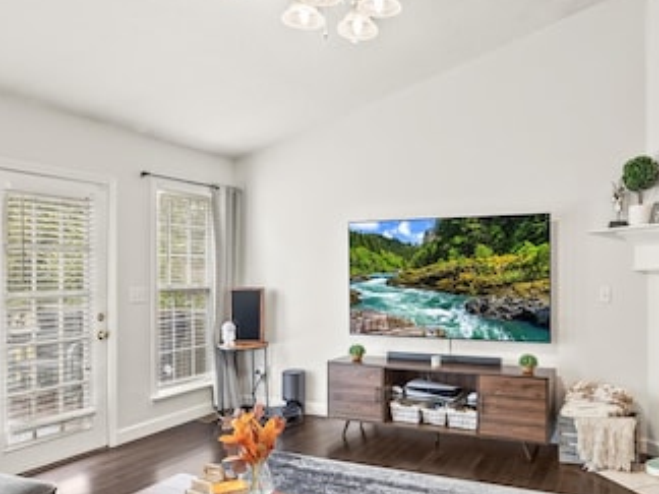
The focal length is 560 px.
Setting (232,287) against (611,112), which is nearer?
(611,112)

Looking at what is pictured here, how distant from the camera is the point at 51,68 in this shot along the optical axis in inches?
137

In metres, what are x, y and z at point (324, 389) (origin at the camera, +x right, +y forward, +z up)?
(-0.03, 4.95, -1.29)

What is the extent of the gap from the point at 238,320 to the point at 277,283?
51 centimetres

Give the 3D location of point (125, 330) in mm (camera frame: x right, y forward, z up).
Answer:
(-1535, 4400, -652)

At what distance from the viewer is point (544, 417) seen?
3.51m

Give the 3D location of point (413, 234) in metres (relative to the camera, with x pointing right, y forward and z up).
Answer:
(0.69, 4.44, 0.09)

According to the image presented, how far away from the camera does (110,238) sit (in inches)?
171

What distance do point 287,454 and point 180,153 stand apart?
267 centimetres

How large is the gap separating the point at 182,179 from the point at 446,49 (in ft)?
7.87

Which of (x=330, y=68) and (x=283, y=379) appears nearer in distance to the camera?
(x=330, y=68)

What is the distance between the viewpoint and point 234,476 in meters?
1.80

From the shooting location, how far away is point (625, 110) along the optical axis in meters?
3.78

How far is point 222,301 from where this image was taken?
5223mm

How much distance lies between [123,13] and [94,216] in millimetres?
1673

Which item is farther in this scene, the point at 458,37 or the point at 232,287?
the point at 232,287

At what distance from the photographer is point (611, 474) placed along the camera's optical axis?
10.7 ft

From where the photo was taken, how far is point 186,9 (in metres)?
3.10

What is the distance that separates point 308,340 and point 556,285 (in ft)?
7.26

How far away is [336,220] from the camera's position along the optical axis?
4.96 metres

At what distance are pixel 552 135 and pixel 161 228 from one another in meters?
3.17
